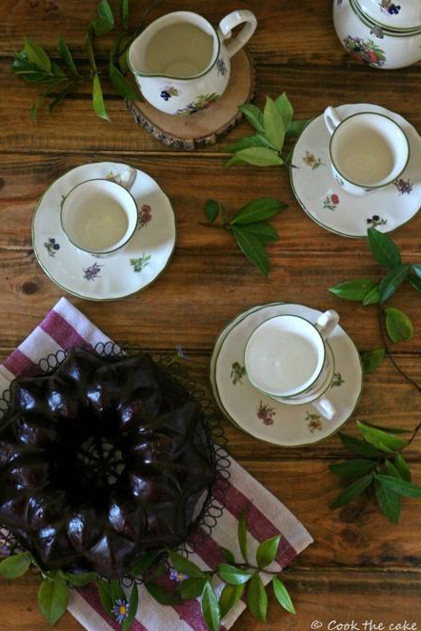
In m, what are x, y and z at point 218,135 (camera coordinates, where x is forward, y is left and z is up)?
(1.01, -0.01, 0.23)

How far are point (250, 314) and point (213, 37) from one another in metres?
0.33

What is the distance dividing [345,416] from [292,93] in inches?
16.3

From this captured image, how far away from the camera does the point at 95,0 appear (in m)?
1.03

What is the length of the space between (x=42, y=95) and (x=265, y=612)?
0.68 metres

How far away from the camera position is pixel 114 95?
102 centimetres

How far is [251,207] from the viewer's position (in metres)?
0.99

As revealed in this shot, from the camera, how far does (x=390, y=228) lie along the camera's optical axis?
0.98m

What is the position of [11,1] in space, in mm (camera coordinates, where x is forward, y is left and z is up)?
(1028, 255, 404)

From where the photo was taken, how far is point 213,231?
3.30ft

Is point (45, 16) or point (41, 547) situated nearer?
point (41, 547)

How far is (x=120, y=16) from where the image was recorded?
102 centimetres

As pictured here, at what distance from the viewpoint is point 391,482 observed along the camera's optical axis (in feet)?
3.01

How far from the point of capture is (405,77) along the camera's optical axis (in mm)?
1021

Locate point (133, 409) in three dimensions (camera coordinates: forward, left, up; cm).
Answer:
(84, 8, -10)

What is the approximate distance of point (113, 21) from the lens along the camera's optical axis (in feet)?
3.31

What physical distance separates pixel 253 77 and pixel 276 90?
0.03 metres

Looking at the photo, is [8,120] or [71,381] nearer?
[71,381]

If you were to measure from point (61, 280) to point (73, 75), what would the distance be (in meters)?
0.27

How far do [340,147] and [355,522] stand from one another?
1.50 ft
